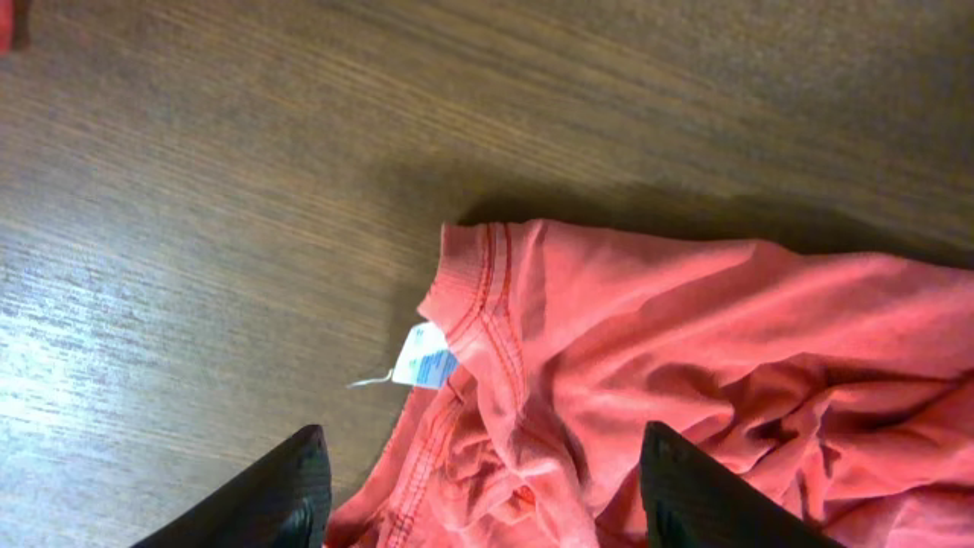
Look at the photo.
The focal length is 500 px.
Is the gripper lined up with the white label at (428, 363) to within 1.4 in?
No

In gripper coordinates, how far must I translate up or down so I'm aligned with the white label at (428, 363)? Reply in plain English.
In the gripper's own frame, the vertical correction needed to align with the white label at (428, 363) is 1.8 in down.

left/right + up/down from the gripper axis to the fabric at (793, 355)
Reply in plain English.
Aligning the claw with the fabric at (793, 355) in gripper coordinates takes 4.8 in right and 1.6 in down.

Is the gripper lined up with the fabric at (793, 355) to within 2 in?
No

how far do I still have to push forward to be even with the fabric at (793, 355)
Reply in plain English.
Along the gripper's pointing direction, the fabric at (793, 355) lies ahead of the fingertips by 3.5 in.

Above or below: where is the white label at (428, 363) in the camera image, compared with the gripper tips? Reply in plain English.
In the camera image, the white label at (428, 363) is above the gripper tips.

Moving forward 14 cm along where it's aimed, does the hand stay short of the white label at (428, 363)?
No

